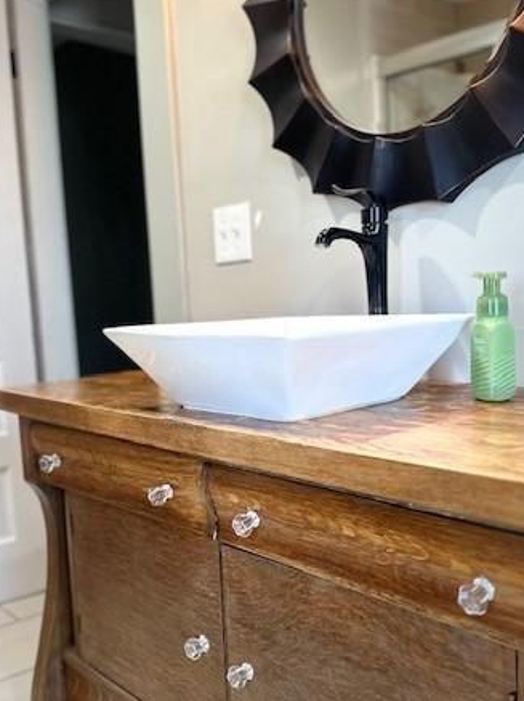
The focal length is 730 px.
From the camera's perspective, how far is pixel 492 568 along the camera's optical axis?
657mm

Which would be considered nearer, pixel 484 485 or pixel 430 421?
pixel 484 485

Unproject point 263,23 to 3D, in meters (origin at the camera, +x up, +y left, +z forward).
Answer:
(0.65, 0.00, 1.48)

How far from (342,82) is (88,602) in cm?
107

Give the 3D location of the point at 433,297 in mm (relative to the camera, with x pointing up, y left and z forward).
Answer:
(93, -301, 1277)

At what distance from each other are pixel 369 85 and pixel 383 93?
4 centimetres

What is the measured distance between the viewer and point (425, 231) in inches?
50.3

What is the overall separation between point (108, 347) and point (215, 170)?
1.75 m

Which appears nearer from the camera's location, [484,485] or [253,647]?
[484,485]

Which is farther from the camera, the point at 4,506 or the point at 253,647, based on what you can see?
the point at 4,506

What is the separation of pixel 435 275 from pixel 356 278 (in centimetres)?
18

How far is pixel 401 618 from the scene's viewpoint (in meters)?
0.79

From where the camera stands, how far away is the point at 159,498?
104 cm

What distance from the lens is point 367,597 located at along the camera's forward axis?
0.82m

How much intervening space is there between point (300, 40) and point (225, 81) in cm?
26

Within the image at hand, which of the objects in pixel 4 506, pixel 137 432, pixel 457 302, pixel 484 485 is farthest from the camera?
pixel 4 506

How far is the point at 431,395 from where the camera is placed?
1102 mm

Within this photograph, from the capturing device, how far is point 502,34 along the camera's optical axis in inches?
43.8

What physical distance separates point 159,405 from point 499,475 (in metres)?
0.63

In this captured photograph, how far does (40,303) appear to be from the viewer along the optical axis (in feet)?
8.21

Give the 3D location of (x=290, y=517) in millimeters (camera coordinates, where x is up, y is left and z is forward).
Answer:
(-197, -34, 855)

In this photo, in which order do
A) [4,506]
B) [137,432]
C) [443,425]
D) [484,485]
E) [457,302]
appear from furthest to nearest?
[4,506] → [457,302] → [137,432] → [443,425] → [484,485]

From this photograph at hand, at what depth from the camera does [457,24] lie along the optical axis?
118cm
